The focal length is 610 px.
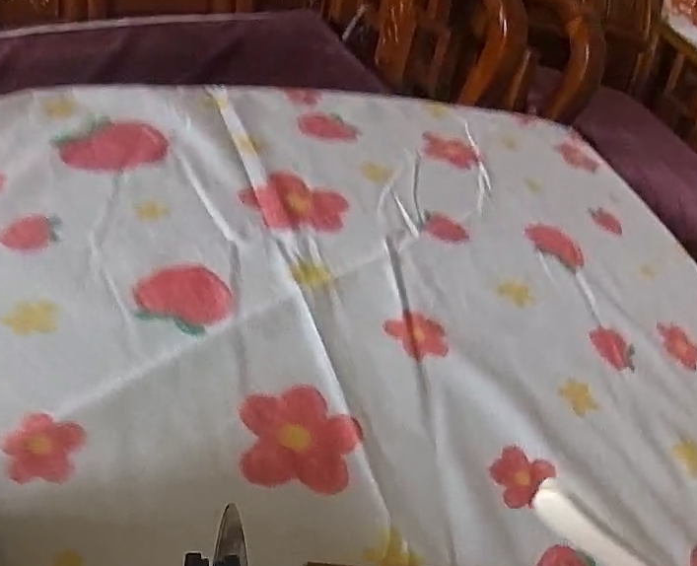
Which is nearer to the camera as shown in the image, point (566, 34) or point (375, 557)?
point (375, 557)

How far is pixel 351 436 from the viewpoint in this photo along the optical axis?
264 mm

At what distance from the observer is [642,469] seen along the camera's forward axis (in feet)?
0.980

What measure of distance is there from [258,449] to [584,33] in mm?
689

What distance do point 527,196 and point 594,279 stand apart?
9.8 cm

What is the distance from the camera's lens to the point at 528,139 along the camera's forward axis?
59.3 cm

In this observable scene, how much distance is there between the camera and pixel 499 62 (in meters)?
0.665

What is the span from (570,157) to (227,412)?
479 millimetres

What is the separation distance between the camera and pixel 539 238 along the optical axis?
443 millimetres

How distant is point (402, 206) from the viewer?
0.422 m

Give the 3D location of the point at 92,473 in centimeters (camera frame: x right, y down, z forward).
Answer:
(-10.2, 7.5, 21.7)

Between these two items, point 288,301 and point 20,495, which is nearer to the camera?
point 20,495

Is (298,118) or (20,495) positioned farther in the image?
(298,118)

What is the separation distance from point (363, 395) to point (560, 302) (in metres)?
0.176

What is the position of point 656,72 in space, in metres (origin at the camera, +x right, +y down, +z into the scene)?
(0.791, -0.563, 1.335)

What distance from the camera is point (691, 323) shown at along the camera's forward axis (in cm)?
42.9

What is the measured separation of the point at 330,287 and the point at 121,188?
0.151m

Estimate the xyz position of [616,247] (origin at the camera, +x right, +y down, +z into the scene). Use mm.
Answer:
(226, -40, 476)

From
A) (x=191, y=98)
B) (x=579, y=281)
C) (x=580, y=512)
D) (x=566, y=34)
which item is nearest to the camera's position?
(x=580, y=512)

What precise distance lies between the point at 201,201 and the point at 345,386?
160mm

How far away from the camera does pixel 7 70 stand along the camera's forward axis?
74.1cm

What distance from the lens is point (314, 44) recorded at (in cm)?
95.9

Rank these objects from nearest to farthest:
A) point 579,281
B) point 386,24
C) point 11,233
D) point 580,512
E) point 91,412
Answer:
point 91,412, point 580,512, point 11,233, point 579,281, point 386,24
